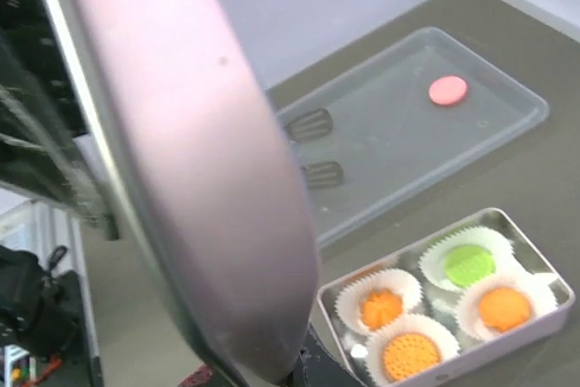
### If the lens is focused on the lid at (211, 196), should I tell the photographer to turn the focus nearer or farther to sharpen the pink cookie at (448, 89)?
Farther

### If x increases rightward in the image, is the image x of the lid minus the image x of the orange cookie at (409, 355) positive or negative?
Negative

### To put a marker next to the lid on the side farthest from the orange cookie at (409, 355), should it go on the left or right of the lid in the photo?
Left

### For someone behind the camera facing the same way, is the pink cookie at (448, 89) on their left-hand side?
No

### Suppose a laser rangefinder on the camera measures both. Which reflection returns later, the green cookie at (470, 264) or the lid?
The green cookie

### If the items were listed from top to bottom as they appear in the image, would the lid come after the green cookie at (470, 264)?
No

